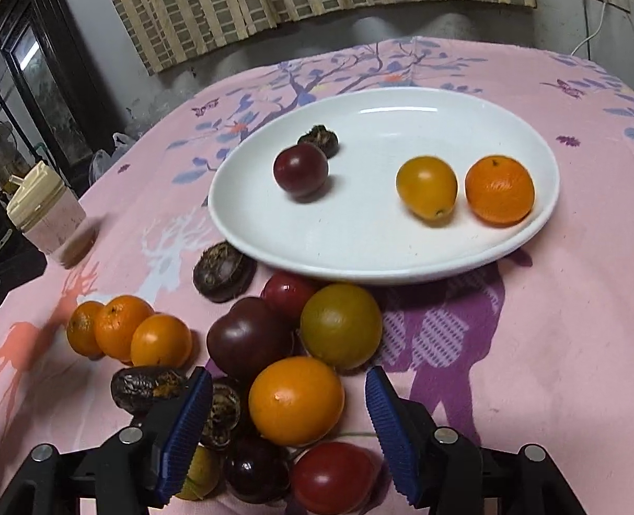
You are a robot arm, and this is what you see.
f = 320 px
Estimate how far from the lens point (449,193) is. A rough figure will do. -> 17 cm
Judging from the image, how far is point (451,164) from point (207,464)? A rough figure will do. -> 25 cm
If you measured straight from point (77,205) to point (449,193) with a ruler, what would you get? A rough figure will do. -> 38 cm
